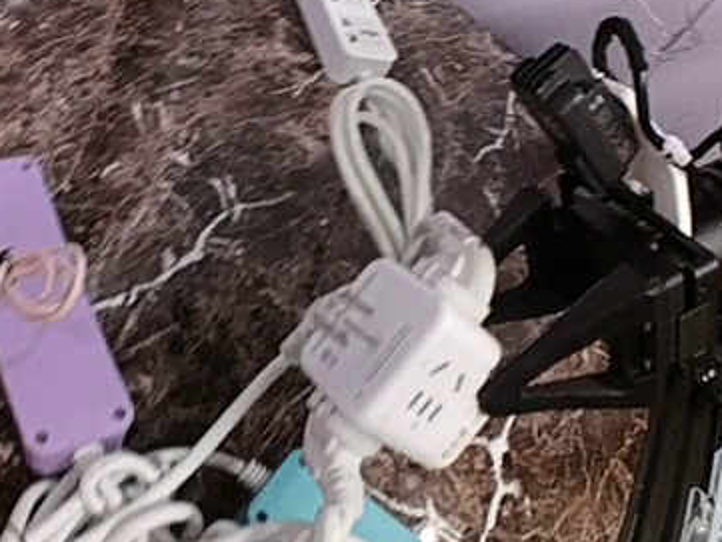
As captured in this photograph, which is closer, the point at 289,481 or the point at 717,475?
the point at 289,481

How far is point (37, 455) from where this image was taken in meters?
0.258

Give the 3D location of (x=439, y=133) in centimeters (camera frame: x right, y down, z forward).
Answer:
(6.3, -11.1, 54.3)

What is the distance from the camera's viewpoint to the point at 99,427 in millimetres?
272

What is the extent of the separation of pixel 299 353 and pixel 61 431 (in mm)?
107

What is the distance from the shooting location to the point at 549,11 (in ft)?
2.317

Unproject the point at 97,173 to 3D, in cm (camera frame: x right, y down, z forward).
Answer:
(-15.4, -5.7, 37.9)

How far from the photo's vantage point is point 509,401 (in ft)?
0.846

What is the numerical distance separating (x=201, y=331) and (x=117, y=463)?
0.351ft

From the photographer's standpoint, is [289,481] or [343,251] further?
[343,251]

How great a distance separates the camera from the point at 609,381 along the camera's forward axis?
0.267 metres

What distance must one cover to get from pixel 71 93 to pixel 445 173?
0.915ft

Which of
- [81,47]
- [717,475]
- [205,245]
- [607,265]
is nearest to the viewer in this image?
[607,265]

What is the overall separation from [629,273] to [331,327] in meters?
0.117

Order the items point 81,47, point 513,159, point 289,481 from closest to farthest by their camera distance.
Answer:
point 289,481 < point 81,47 < point 513,159

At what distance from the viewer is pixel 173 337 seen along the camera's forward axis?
35.2 cm

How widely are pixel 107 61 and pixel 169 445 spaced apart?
0.260 meters

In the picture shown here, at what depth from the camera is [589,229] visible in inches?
11.03

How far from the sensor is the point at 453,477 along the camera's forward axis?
38.6 centimetres

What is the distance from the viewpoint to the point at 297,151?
1.509 ft

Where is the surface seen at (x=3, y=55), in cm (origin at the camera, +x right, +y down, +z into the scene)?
(-23.2, -13.9, 38.8)

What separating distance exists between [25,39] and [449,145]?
33.0 cm

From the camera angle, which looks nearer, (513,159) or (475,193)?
(475,193)
